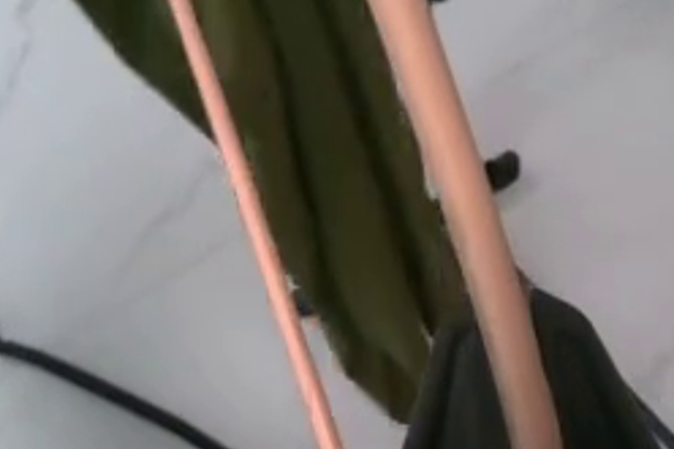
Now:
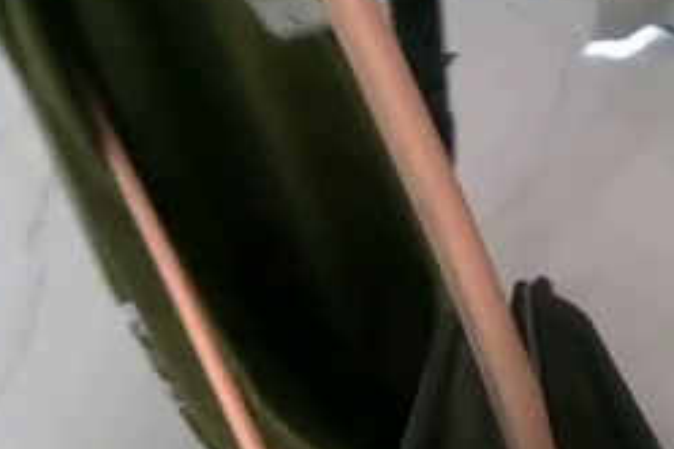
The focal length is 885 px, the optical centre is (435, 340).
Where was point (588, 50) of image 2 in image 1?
out of view
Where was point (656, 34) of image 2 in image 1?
out of view
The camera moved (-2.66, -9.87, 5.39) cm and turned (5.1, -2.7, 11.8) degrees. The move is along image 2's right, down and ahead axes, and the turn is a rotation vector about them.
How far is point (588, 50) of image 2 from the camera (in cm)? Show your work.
Same point in image 1: out of view, so can't triangulate
Estimated depth ≈ 157.2 cm
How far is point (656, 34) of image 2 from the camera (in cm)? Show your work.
Same point in image 1: out of view, so can't triangulate
Estimated depth ≈ 157.3 cm
